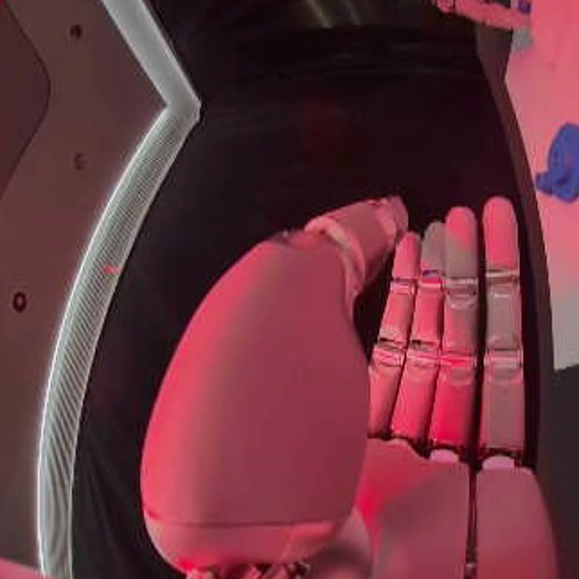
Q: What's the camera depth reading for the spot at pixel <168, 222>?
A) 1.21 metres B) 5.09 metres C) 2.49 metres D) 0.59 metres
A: A
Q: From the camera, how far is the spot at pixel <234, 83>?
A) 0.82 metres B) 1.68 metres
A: B
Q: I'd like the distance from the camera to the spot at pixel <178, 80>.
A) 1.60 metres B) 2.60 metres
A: A
